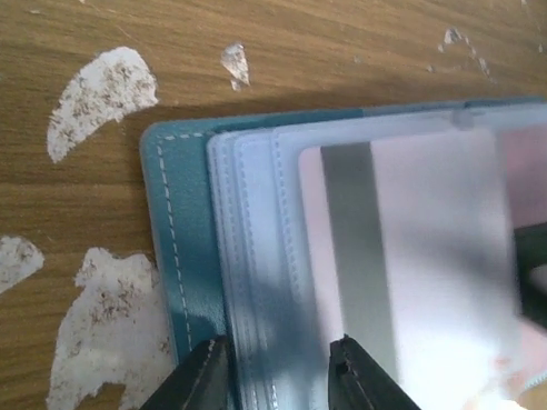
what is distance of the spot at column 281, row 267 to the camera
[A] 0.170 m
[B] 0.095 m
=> B
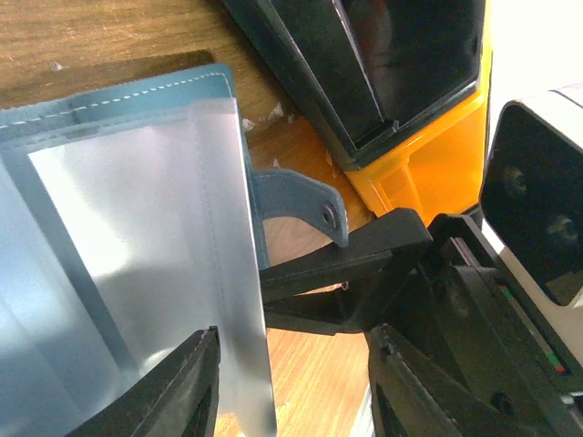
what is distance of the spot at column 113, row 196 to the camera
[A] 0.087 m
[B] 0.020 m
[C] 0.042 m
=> A
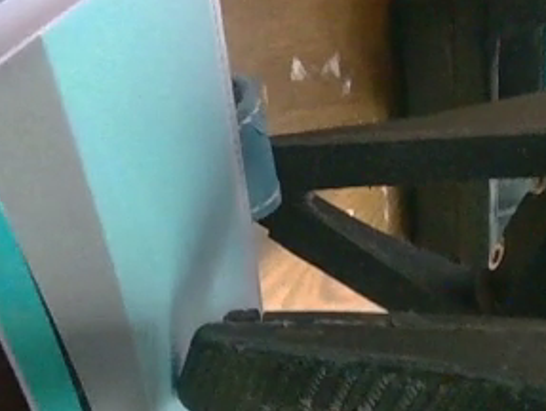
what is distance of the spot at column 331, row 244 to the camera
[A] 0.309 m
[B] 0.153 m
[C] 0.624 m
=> B
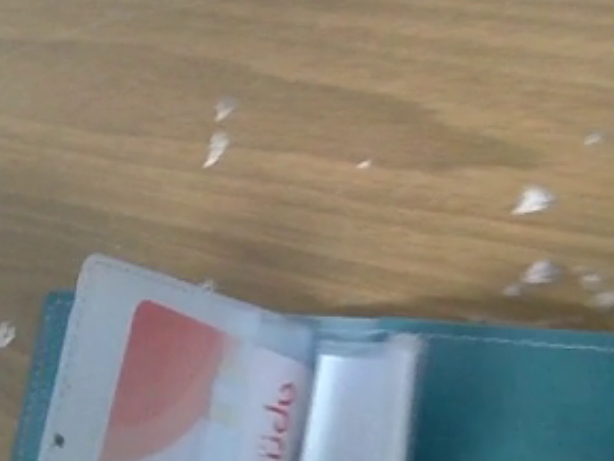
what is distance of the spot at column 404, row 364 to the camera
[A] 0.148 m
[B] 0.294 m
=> A
